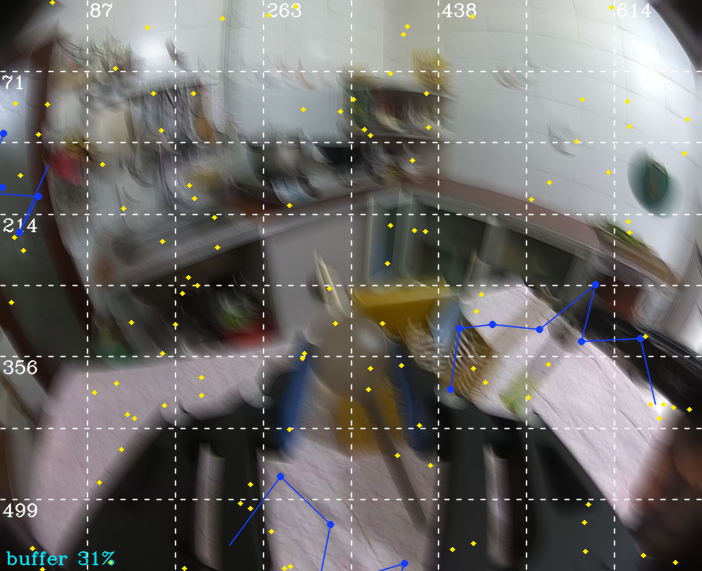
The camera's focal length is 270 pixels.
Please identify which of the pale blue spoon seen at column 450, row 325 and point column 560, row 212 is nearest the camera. The pale blue spoon seen at column 450, row 325.
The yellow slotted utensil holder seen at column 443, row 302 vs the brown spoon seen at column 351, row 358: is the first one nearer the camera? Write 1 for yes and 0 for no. 0
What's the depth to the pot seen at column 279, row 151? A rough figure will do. 101 centimetres.
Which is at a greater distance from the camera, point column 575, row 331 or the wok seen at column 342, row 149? The wok seen at column 342, row 149.
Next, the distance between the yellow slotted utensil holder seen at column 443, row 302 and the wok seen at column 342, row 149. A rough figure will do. 122 centimetres.
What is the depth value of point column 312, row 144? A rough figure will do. 154 centimetres.
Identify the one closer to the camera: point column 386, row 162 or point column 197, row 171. Point column 197, row 171.
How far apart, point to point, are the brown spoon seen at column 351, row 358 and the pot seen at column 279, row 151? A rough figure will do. 110 centimetres.
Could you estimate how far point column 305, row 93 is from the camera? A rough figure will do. 134 centimetres.
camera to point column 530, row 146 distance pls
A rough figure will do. 130 centimetres.
